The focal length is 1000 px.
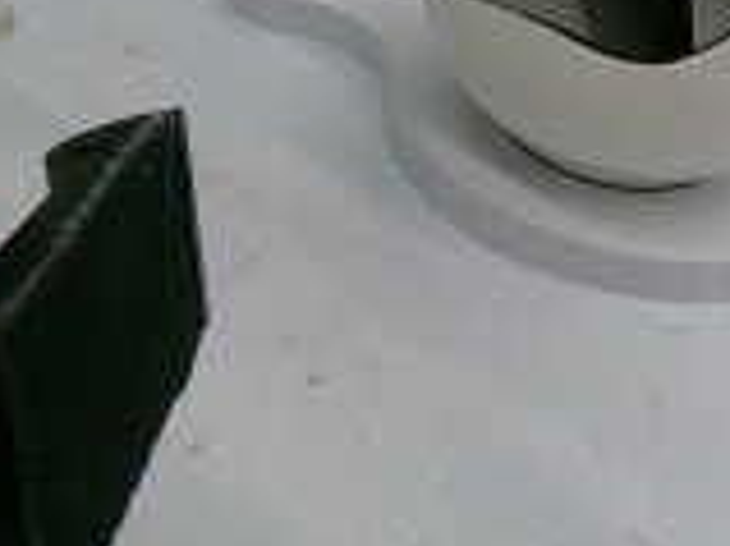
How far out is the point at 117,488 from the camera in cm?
9.6

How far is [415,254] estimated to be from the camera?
0.285 metres

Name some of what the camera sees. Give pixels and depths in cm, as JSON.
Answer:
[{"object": "white bowl", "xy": [645, 121], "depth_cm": 24.7}]

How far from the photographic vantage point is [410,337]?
26.0 centimetres

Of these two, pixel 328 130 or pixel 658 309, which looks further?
pixel 328 130

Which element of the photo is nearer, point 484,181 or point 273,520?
point 273,520

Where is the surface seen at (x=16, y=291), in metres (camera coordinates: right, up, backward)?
(-0.026, -0.001, -0.079)

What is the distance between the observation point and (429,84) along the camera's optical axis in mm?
329

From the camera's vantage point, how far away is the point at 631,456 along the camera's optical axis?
0.234m

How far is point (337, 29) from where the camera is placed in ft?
1.205

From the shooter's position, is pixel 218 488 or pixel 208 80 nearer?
pixel 218 488

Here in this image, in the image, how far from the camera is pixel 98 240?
9.1cm

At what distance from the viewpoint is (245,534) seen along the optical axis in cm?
21.4

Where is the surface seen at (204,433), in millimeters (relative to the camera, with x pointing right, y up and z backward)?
(-35, -36, -233)

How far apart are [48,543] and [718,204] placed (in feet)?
0.817

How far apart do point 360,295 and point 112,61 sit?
14.3cm

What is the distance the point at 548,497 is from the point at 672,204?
0.356 feet

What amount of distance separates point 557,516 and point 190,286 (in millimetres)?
130
